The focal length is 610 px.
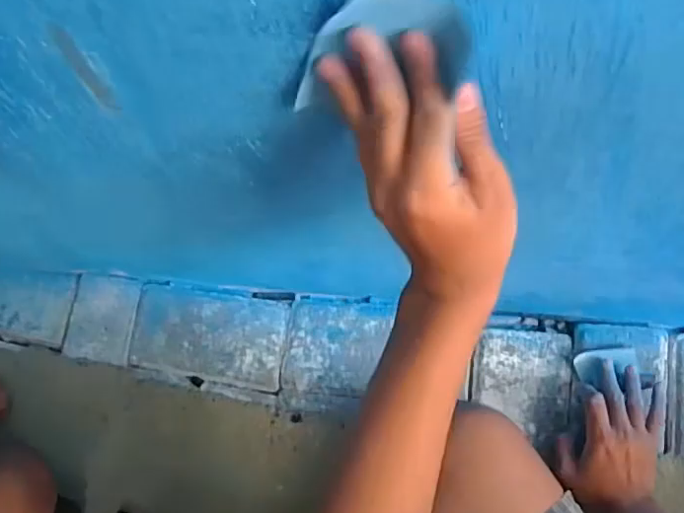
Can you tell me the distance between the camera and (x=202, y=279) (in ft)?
2.449

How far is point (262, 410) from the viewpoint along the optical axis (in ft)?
2.195

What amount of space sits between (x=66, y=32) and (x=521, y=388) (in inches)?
21.02

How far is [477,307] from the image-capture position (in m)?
0.326

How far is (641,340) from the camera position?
0.586 metres

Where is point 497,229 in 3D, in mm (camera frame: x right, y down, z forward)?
(83, -15, 316)

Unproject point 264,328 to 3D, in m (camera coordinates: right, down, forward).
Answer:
(-0.092, 0.083, 0.702)

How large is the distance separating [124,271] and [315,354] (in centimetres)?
28.2

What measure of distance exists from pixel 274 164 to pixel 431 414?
207mm

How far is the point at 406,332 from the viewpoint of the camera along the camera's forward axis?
341 mm

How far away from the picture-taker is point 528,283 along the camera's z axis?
59.2 cm

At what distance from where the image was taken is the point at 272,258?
2.035ft

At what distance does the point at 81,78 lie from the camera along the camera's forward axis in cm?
36.7

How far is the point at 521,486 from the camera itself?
44.9cm

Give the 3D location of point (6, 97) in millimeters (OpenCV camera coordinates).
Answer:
(-262, -119, 401)
